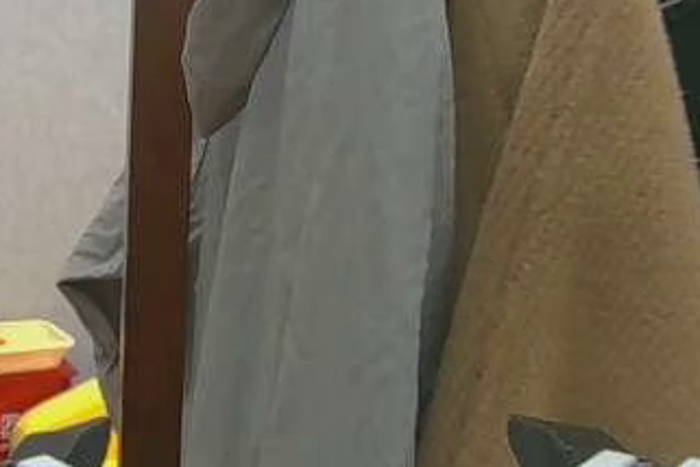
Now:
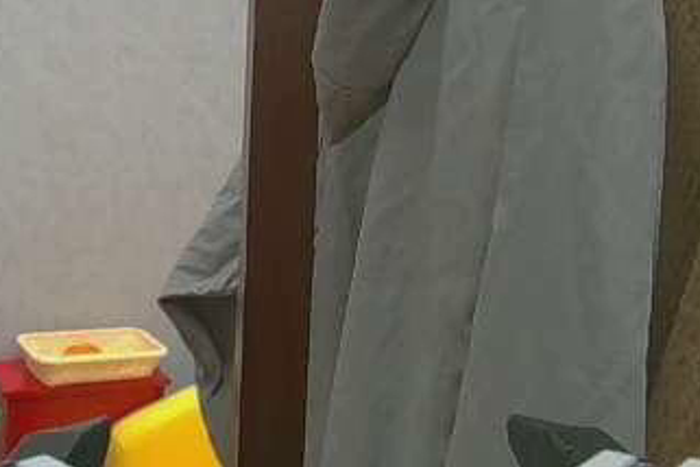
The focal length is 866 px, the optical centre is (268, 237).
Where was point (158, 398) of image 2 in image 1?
[65, 388]
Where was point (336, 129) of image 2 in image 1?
[205, 123]
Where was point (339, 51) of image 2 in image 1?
[205, 55]
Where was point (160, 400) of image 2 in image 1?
[67, 391]
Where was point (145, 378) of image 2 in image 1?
[51, 369]
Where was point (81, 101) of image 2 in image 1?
out of view
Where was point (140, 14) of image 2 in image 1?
[44, 9]
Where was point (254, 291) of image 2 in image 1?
[136, 271]
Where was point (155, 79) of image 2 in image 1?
[60, 74]
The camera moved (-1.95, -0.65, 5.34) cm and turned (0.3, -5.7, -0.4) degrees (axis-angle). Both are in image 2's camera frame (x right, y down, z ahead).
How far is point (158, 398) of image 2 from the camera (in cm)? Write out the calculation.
Same point in image 1: (65, 388)
Lens distortion: small
Corrected for the turn = (65, 388) rotated by (-0.3, 5.7, 0.4) degrees = (153, 389)
Disparity in y = 389 − 398 = -9 px, too small to triangulate
Depth ≈ 181.5 cm
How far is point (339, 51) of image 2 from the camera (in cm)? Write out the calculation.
Same point in image 1: (205, 55)
Lens distortion: small
Corrected for the turn = (205, 55) rotated by (-0.3, 5.7, 0.4) degrees = (293, 60)
Disparity in x = 293 − 339 = -46 px
Pixels from centre = 293 − 268 = 25 px
Depth = (focal length × move right − pixels from centre × move ahead) ÷ disparity = (866 × (-1.95) − 25 × 5.34) ÷ (-46) = (-1688.7 − 133.5) ÷ (-46) = -1822.2 ÷ (-46) = 39.6 cm
